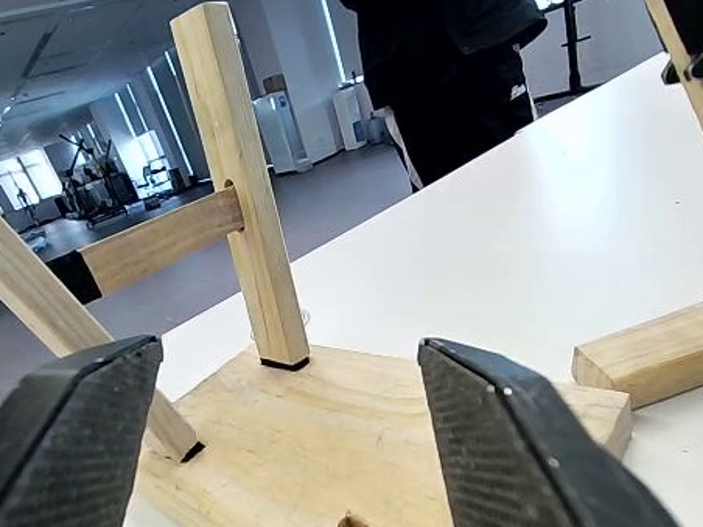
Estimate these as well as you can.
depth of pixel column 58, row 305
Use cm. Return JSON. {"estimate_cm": 19.2}
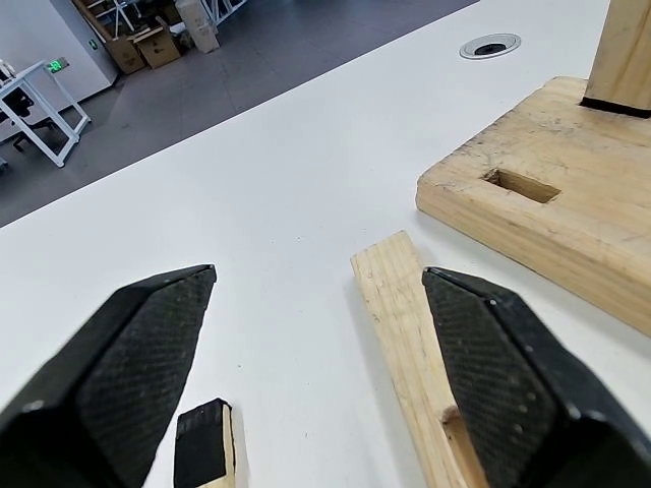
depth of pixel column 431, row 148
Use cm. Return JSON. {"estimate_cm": 25.1}
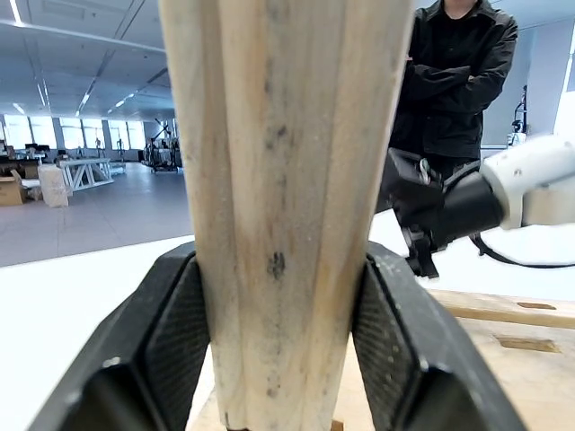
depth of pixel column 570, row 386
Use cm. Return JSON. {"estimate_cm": 17.9}
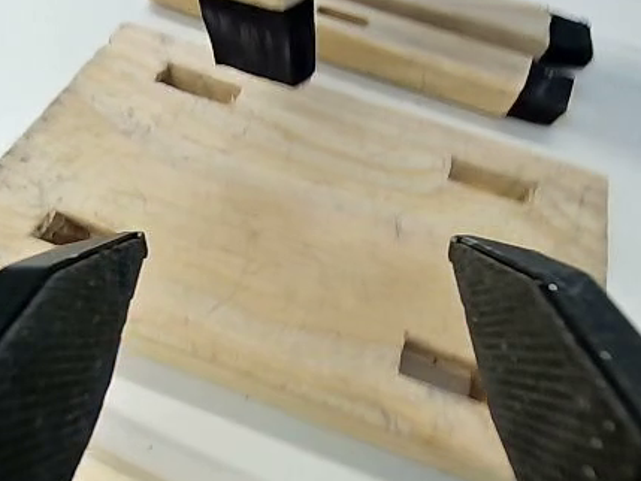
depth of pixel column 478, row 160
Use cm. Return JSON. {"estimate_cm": 20.5}
